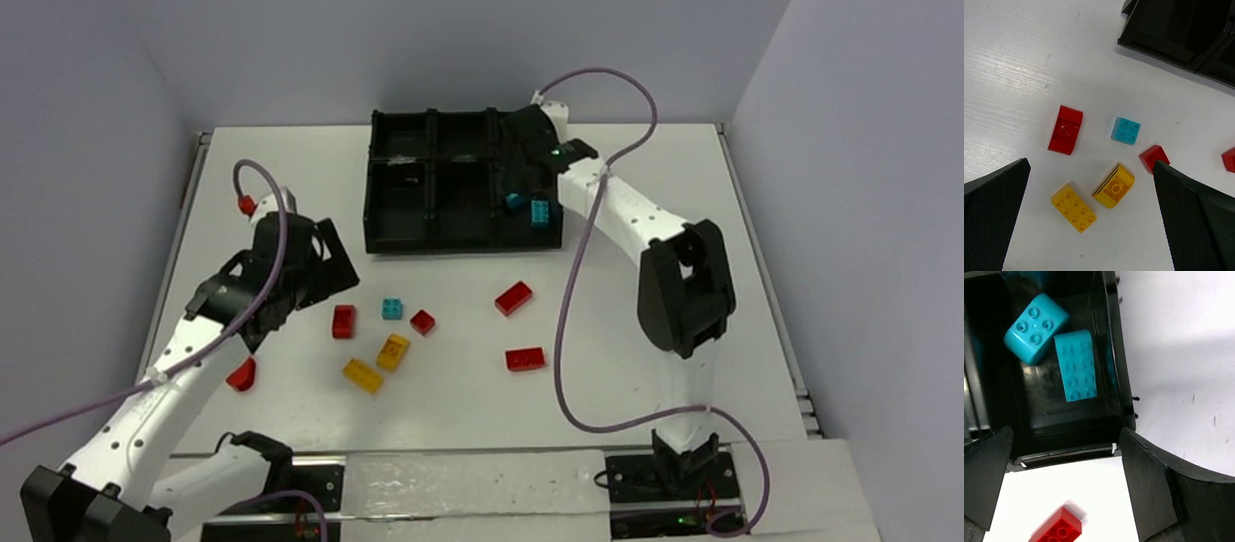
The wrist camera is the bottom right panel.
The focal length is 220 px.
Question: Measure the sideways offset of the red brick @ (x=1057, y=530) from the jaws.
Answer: 1.2 cm left

